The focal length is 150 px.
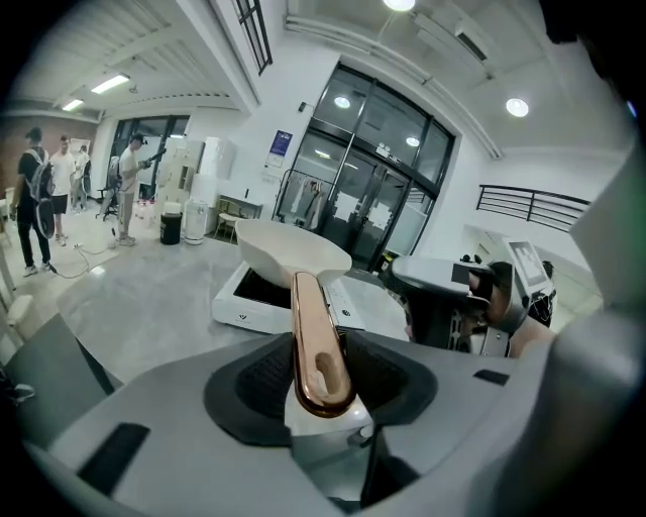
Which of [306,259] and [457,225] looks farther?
[457,225]

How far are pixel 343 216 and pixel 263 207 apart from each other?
62.24 inches

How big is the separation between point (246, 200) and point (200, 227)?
2.149m

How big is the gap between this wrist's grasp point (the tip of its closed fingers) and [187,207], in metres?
0.675

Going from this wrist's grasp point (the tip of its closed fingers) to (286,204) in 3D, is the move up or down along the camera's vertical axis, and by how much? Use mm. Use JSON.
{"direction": "up", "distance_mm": 1110}

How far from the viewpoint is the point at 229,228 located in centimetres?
244.3

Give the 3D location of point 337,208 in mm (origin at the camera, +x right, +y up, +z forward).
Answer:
(392, 1030, 2987)

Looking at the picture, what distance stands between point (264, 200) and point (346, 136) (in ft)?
6.580

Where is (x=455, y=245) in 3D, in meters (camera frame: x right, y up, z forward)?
(3.708, 0.359, 3.284)

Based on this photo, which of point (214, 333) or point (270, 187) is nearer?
point (214, 333)

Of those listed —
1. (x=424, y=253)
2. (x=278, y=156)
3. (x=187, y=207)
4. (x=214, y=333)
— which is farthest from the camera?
(x=424, y=253)

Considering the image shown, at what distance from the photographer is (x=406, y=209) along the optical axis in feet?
10.358

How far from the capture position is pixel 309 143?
2514 millimetres

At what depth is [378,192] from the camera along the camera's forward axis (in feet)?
9.647

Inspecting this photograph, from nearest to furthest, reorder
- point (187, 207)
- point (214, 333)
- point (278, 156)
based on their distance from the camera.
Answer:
point (214, 333) → point (187, 207) → point (278, 156)

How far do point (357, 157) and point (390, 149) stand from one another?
0.802m

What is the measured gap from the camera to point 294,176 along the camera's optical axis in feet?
8.508

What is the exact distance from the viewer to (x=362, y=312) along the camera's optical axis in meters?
0.522

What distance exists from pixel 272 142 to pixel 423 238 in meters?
3.805

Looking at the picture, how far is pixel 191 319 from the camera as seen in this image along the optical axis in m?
0.248

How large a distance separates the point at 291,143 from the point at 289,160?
29.7 centimetres

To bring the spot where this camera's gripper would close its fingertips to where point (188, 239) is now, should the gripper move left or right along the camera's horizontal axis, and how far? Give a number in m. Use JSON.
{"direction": "left", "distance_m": 0.535}

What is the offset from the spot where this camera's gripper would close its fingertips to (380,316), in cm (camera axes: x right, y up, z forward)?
(22.6, -16.5, 42.4)

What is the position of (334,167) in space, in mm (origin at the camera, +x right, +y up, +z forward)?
(321, 1813, 2719)

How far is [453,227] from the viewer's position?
10.143 feet

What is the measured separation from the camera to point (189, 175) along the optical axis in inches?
71.49
